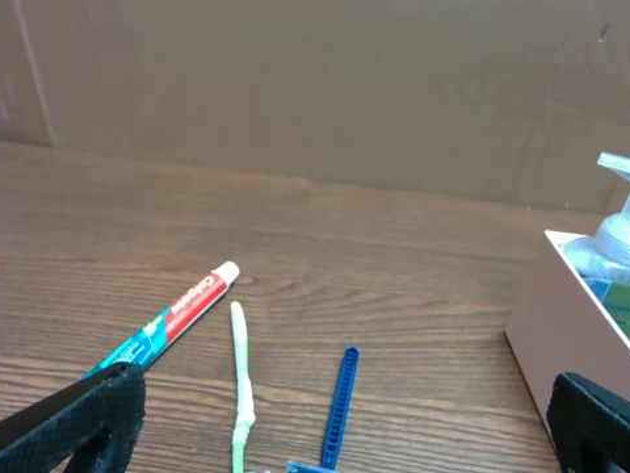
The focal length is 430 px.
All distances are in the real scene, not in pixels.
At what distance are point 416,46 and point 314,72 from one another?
0.132 m

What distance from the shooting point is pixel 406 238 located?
49.3 cm

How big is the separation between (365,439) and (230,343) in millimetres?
126

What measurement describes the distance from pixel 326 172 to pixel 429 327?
0.316m

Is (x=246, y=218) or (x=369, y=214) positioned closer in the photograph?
(x=246, y=218)

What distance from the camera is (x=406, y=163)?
595mm

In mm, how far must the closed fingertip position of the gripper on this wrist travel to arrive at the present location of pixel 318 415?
205

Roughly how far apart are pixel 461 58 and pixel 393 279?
0.299m

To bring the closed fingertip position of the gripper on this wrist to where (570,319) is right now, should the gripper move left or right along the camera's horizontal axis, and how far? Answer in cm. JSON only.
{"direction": "right", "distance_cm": 16.0}

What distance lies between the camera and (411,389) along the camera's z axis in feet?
1.001

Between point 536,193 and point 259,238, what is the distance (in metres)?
0.406

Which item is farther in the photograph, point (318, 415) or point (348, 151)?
point (348, 151)

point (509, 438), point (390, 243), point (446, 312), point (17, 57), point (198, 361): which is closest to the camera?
point (509, 438)

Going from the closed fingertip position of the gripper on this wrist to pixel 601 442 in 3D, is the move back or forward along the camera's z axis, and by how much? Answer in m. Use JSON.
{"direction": "back", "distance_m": 0.022}

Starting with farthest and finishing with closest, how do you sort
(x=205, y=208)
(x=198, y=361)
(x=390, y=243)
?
(x=205, y=208) > (x=390, y=243) > (x=198, y=361)

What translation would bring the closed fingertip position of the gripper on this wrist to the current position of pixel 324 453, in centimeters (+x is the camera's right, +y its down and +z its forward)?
(0.0, 9.5, 15.7)

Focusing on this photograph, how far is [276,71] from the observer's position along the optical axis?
552 mm

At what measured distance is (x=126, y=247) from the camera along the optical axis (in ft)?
1.437

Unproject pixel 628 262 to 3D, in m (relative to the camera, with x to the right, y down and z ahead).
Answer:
(0.209, 0.017, 0.268)

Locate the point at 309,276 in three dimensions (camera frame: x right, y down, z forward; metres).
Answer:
(-0.005, 0.039, 0.416)

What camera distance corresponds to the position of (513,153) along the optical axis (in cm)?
56.9

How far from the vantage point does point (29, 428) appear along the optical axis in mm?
67

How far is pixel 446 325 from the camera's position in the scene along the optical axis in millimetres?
367

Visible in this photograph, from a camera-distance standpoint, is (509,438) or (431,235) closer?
(509,438)

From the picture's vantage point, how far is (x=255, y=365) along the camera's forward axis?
1.035ft

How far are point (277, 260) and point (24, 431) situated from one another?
372mm

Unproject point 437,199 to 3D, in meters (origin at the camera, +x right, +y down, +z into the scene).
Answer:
(0.175, -0.053, 0.597)
